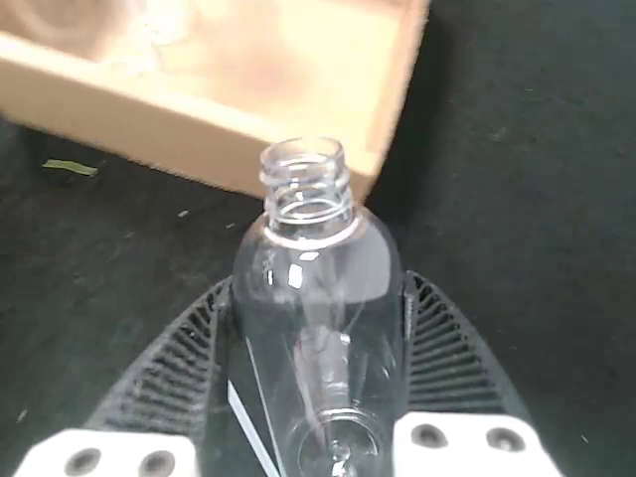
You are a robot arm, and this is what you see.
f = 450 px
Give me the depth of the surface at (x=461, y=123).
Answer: 22.2 cm or so.
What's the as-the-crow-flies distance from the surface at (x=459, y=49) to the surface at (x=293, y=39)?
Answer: approx 8.8 cm
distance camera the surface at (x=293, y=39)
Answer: That's 23.0 cm.
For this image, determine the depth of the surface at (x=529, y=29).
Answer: Maybe 24.8 cm.
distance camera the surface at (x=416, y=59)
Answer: Somewhere near 23.4 cm.
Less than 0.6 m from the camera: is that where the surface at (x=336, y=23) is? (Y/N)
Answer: Y
